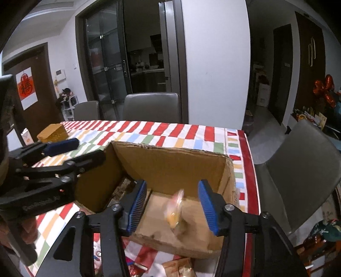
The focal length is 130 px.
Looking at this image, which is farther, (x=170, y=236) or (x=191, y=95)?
(x=191, y=95)

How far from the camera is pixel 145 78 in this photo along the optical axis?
10.476 feet

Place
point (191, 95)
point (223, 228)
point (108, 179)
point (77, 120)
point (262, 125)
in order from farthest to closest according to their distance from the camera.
point (262, 125), point (191, 95), point (77, 120), point (108, 179), point (223, 228)

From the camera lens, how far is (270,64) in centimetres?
203.3

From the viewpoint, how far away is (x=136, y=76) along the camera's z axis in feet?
9.761

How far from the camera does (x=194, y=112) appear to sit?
52.89 inches

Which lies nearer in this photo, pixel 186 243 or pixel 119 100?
pixel 186 243

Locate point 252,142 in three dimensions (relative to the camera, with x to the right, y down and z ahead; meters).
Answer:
(1.132, -0.064, 1.599)

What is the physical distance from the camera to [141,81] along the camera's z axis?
3210 millimetres

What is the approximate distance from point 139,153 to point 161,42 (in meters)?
3.668

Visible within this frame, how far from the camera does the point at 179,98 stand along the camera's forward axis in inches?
26.59

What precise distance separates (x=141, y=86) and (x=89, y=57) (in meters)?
2.038

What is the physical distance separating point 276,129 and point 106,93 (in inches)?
113.46

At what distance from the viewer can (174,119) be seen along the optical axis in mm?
692

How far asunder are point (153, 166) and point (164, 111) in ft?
1.646

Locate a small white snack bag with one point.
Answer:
(175,210)

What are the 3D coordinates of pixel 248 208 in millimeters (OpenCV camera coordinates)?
(183, 148, 254)

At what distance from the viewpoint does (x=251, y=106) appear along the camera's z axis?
261.2cm
